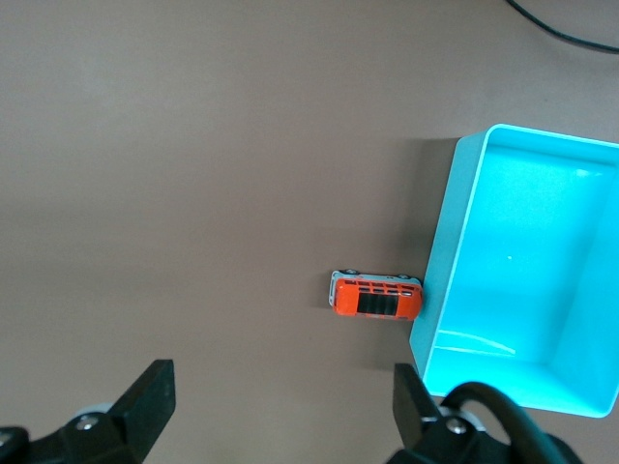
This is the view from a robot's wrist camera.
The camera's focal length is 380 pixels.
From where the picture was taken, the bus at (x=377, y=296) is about 0.47 metres away.
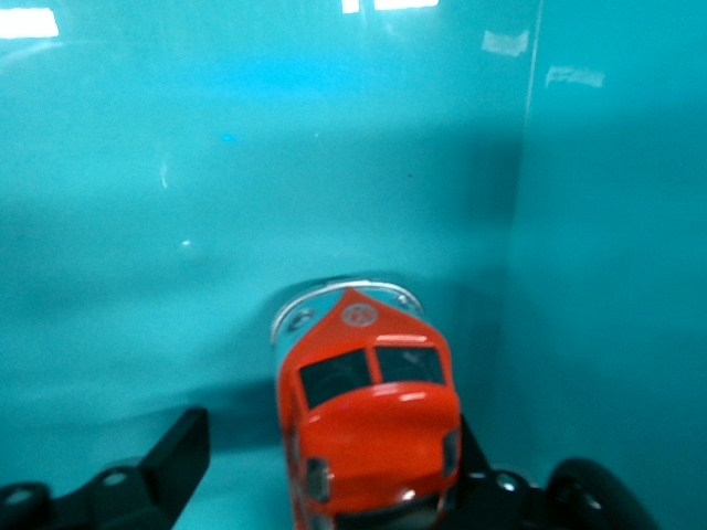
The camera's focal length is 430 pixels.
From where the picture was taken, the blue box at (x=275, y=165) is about 0.13 metres away.
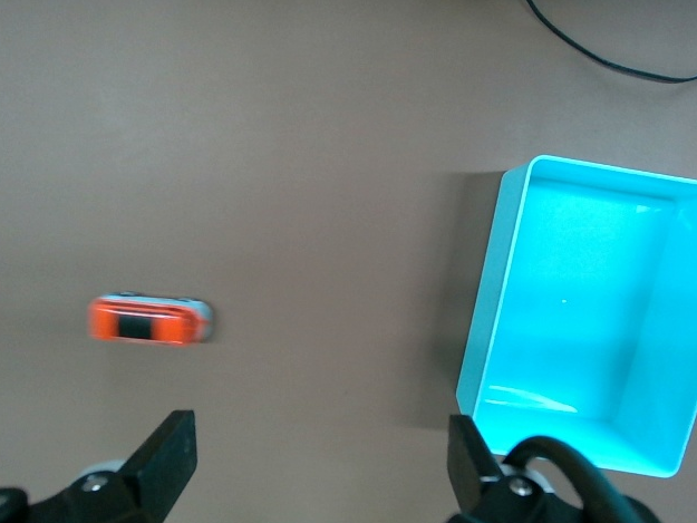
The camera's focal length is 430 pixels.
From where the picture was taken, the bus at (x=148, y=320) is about 0.50 metres away.
